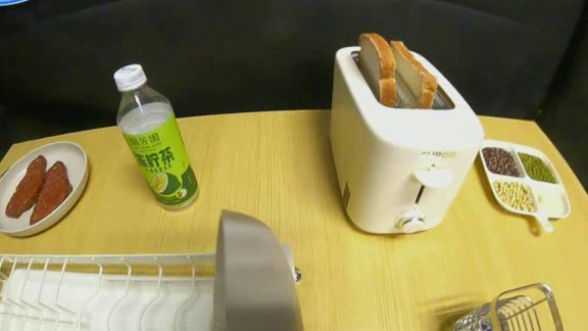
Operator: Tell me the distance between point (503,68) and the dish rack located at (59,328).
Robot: 95.4 cm.
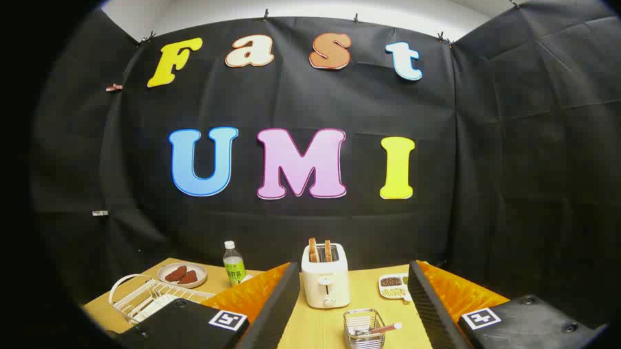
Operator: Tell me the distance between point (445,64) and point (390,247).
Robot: 116.1 cm.
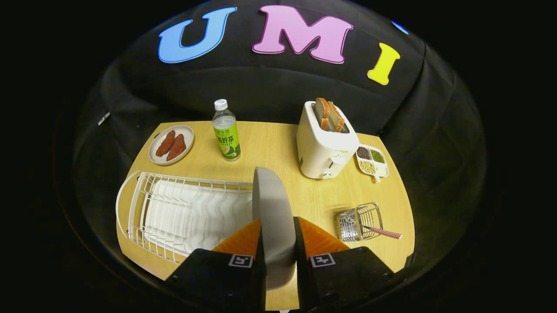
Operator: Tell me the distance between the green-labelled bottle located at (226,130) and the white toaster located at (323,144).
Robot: 22.5 cm.
